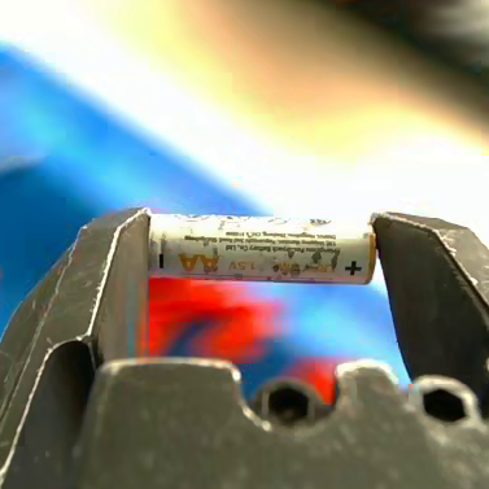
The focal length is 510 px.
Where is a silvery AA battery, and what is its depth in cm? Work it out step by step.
Location: (262, 261)
Opposite edges: (261, 280), (263, 216)
Size in the image = √((263 - 261)² + (280 - 216)²) = 64 px
Actual size ≈ 1.3 cm
Distance from the camera = focal length × actual size / size in the image = 510 × 1.3 / 64 = 10.4 cm
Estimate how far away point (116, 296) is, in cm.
7.3
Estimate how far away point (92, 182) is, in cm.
23.3
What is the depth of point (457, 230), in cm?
8.1
